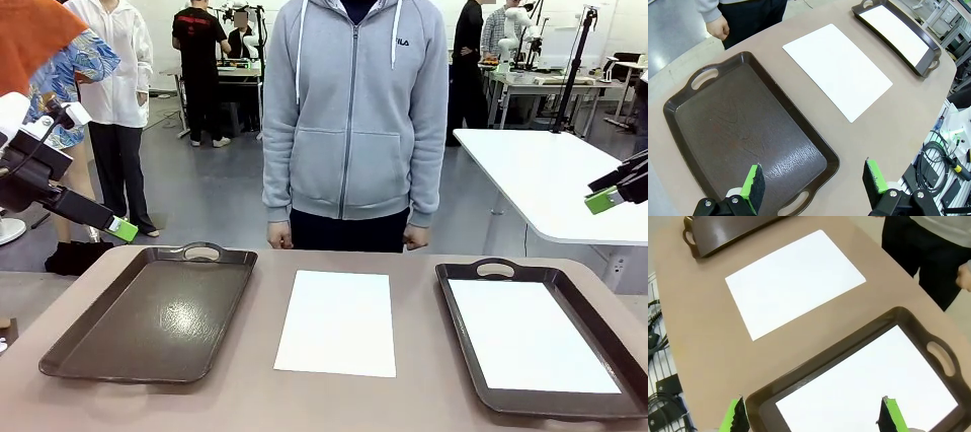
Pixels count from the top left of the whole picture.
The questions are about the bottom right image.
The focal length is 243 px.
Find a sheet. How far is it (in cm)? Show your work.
Position in the image: (794, 280)
Edge pixels: (738, 309), (843, 254)
Apparent size = √((843 - 738)² + (309 - 254)²) = 119 px
Physical size ≈ 29.5 cm
Distance from the camera = focal length · physical size / apparent size = 243 · 29.5 / 119 = 60.2 cm
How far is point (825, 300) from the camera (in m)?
0.548
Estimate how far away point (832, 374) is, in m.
0.468
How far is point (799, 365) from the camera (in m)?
0.483
